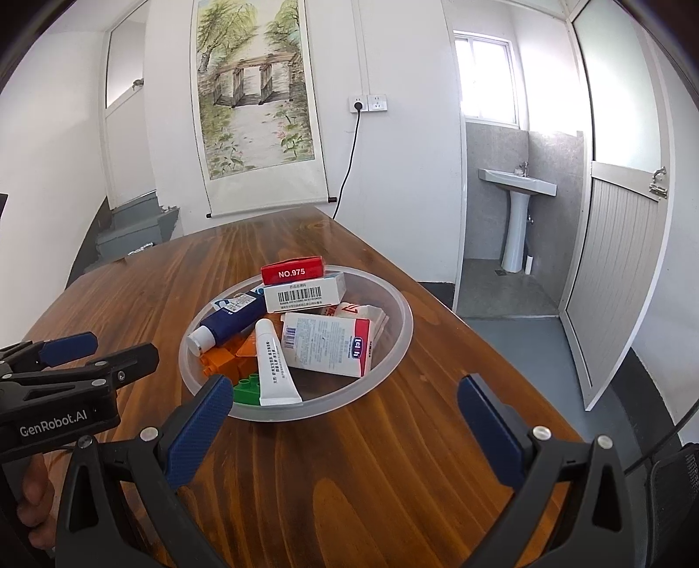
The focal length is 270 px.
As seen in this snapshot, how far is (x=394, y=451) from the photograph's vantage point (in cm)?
15.9

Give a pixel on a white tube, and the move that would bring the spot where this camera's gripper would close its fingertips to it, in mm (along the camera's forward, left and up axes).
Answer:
(273, 362), offset (48, 50, -7)

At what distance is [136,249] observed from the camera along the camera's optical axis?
138.8 cm

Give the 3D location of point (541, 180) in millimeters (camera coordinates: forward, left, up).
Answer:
(1445, -1450, 874)

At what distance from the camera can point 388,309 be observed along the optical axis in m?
0.268

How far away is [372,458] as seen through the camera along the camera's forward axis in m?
0.156

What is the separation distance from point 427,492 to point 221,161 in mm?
1572

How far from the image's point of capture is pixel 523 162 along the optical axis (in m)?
1.581

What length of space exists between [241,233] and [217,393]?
65.1 centimetres

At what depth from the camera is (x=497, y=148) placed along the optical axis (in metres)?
1.601

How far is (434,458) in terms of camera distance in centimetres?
14.9

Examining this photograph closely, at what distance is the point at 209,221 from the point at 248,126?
61.0 cm

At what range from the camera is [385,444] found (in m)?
0.164

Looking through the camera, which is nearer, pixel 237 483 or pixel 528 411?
pixel 237 483

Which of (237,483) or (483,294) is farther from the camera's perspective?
(483,294)

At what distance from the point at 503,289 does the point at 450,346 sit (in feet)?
5.726

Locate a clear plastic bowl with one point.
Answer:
[392,349]

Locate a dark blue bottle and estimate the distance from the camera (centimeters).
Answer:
(231, 320), 22.0 centimeters

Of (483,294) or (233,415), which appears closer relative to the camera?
(233,415)

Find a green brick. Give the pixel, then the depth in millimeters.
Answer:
(246, 389), 177 millimeters

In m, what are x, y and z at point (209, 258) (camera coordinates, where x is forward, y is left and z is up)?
(0.523, 0.291, 0.087)
